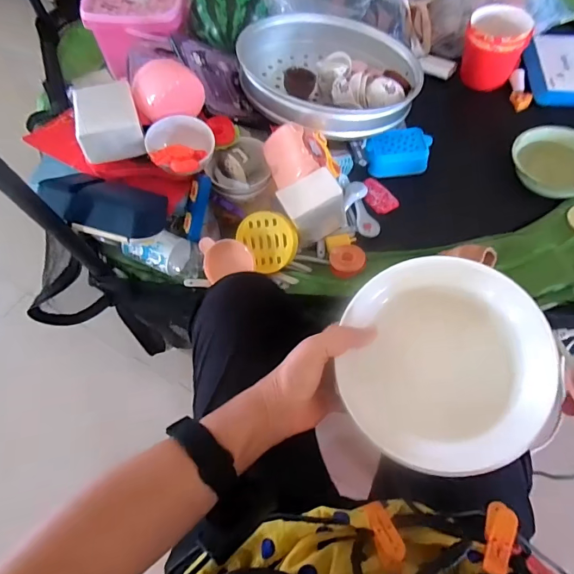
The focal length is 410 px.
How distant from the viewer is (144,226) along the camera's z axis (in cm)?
59.5

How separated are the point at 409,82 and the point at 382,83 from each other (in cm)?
6.9

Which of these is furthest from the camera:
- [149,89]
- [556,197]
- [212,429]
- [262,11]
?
[262,11]

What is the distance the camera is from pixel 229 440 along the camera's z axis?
1.159 ft

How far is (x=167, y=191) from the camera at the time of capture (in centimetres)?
72.8

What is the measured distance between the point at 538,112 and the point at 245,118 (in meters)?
0.662

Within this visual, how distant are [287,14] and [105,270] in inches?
24.47

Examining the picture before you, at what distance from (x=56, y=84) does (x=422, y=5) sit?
0.907 meters

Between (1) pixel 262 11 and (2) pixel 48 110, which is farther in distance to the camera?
(2) pixel 48 110

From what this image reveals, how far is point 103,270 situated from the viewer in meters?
0.650

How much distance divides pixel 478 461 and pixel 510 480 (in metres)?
0.170

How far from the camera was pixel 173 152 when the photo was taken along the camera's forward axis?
0.615m

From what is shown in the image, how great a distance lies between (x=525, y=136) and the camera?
30.11 inches

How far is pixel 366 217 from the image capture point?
766 mm

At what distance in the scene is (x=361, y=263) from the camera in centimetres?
67.7

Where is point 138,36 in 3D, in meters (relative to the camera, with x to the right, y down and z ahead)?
(-0.307, -0.522, 0.850)

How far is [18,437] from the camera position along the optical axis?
1438mm

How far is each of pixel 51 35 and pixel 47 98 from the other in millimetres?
200

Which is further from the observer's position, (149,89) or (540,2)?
(540,2)

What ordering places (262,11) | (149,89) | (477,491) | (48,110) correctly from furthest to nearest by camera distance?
(48,110)
(262,11)
(149,89)
(477,491)

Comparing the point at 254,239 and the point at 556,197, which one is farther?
the point at 556,197

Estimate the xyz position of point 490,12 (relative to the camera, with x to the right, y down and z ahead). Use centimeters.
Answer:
(44.0, -59.4, 85.0)

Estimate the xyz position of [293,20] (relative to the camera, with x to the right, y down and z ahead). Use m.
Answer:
(0.013, -0.542, 0.815)
